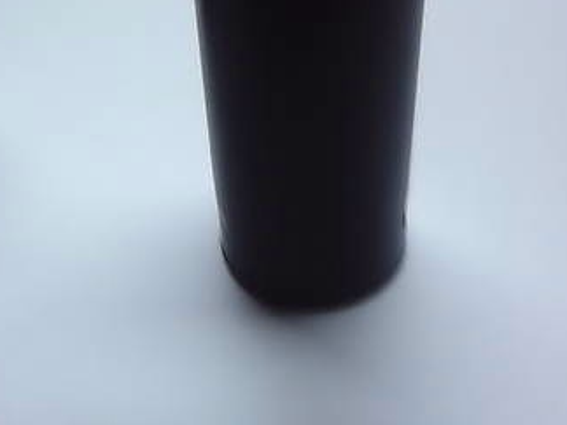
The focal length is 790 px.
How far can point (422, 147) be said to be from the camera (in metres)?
0.34

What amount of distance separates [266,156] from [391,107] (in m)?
0.04

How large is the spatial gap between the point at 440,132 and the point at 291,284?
122mm

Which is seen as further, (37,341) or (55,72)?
(55,72)

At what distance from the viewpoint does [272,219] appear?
0.25 metres

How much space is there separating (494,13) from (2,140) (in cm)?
26.1

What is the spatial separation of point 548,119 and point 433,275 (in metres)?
0.11

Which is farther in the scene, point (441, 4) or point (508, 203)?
point (441, 4)

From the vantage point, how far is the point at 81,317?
10.76 inches

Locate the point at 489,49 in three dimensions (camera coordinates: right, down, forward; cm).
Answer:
(10.0, -8.0, 40.1)

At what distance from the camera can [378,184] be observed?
24.8 centimetres

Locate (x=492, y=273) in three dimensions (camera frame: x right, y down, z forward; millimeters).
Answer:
(71, 21, 286)

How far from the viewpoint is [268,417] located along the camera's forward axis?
0.796 ft

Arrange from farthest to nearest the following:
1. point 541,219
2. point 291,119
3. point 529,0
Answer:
point 529,0 > point 541,219 > point 291,119

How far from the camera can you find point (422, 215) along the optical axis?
1.016 ft

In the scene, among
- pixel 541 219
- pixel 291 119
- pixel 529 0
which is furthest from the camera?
pixel 529 0

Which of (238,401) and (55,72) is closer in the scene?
(238,401)

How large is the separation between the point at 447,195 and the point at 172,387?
134 millimetres

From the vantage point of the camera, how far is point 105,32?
1.419 feet

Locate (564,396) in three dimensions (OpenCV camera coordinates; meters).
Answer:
(0.080, 0.053, 0.248)

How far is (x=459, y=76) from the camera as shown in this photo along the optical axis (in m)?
0.38

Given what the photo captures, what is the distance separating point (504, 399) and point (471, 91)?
0.17m

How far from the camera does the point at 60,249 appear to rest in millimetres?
299
